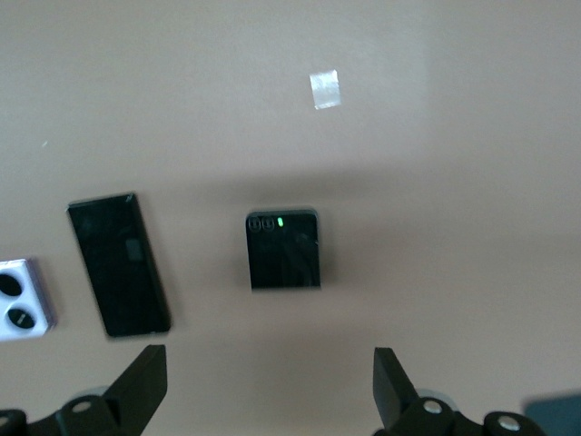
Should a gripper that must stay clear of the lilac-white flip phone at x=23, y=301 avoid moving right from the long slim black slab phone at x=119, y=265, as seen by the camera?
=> no
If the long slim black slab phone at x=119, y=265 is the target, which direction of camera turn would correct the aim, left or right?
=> left
